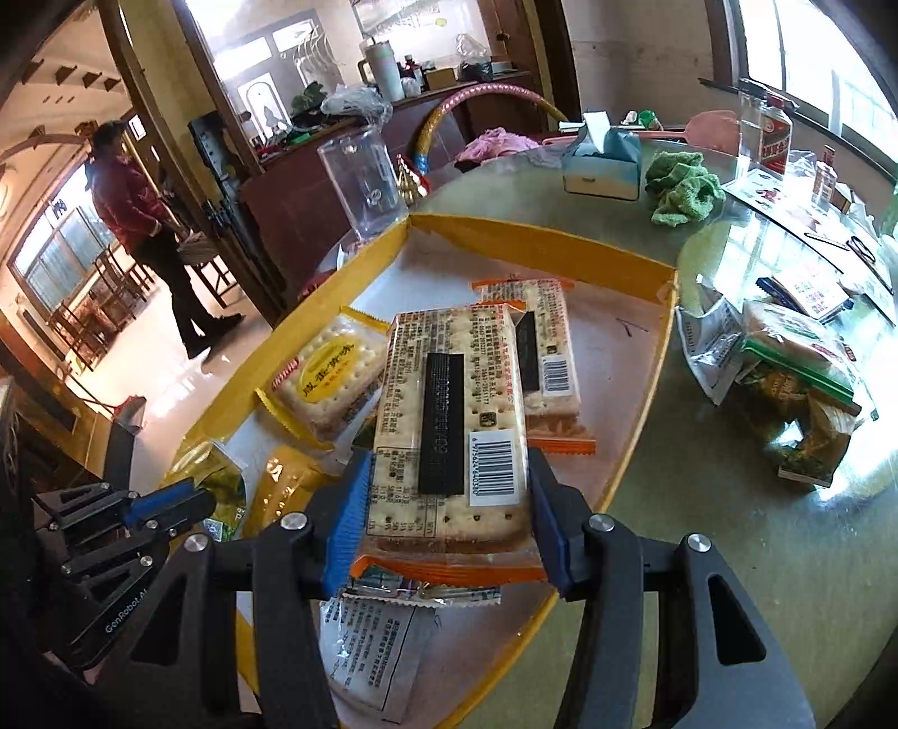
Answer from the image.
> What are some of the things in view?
Cracker packets, a tray, a tissue box, a cloth, a glass jug, bottles, scissors, a person
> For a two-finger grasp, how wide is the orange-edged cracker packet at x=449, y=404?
0.051 m
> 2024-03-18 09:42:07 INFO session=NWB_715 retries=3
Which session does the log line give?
NWB_715
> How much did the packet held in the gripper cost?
Can't tell from the photo
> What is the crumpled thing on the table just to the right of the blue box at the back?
A green cloth
